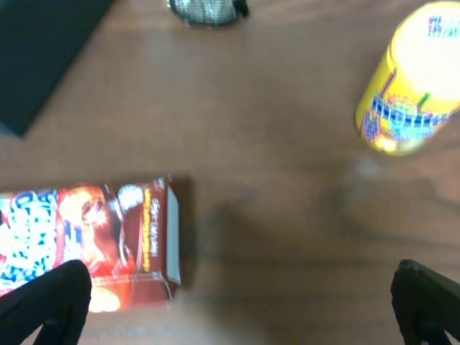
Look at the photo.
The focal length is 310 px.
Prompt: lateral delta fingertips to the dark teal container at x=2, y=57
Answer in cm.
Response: Looks like 16.6 centimeters left.

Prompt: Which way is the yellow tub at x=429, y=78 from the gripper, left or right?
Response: My answer: right.

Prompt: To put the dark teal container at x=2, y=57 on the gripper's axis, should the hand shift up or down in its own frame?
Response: It's up.

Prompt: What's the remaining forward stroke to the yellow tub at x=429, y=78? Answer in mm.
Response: Something like 102 millimeters.

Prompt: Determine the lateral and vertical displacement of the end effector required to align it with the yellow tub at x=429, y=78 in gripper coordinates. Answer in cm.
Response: Move the gripper 10.2 centimeters right and 4.8 centimeters up.

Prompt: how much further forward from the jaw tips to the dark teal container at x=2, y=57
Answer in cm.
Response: 15.4 centimeters or so.

